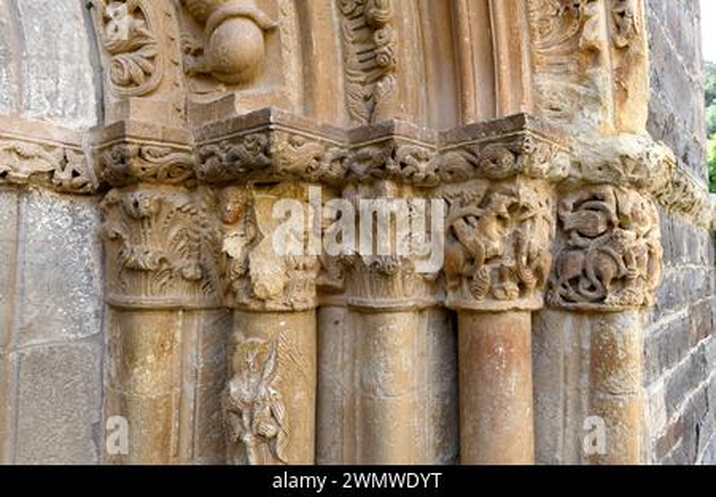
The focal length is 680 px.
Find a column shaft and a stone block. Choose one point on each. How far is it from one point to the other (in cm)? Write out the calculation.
Column shaft: at (495, 387), depth ≈ 158.7 cm
Stone block: at (59, 405), depth ≈ 165.0 cm
Offset across the image ≈ 104.5 cm
Depth offset = 165.0 − 158.7 = 6.3 cm
Total distance = √(offset across the image² + depth offset²) = √(104.5² + 6.3²) = 104.7 cm
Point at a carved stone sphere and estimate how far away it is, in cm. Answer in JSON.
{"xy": [236, 51], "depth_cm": 163.1}
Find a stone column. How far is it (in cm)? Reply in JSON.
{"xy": [159, 298], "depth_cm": 167.0}
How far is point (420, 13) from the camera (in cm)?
172.9
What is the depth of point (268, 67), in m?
1.701
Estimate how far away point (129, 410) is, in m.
1.663
